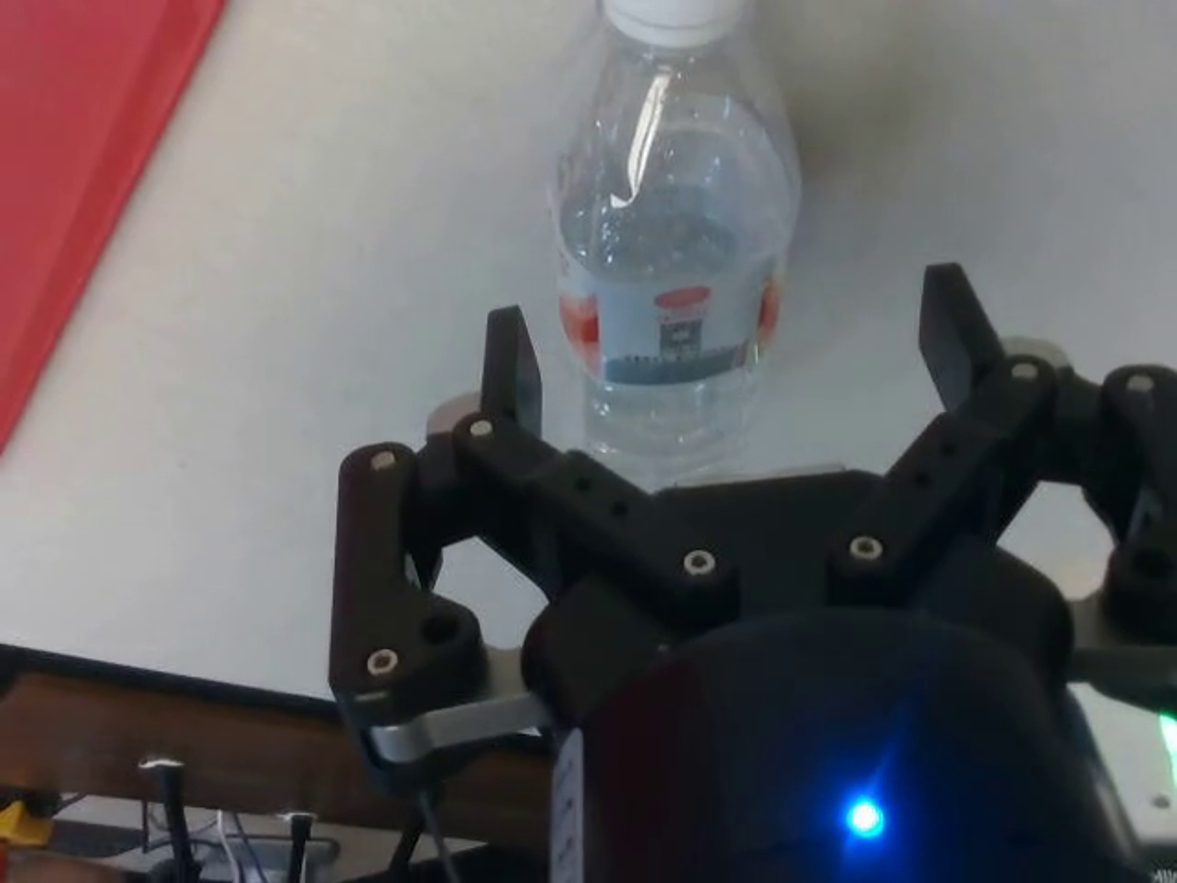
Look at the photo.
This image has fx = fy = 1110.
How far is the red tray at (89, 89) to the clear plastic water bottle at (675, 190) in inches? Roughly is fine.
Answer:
6 inches
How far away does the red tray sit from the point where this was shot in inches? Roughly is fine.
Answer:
12 inches
